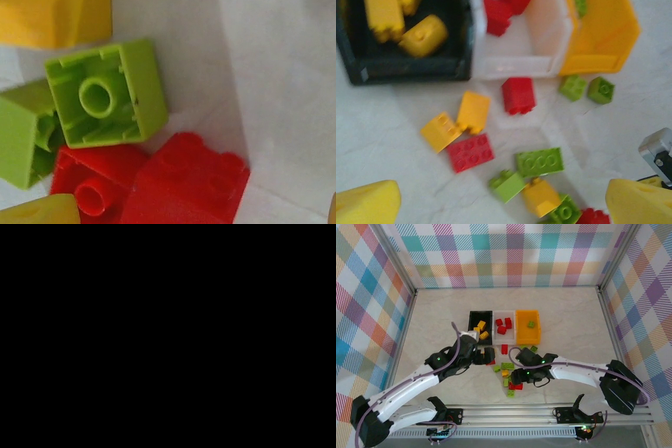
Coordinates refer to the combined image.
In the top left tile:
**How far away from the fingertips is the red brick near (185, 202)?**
0.3 inches

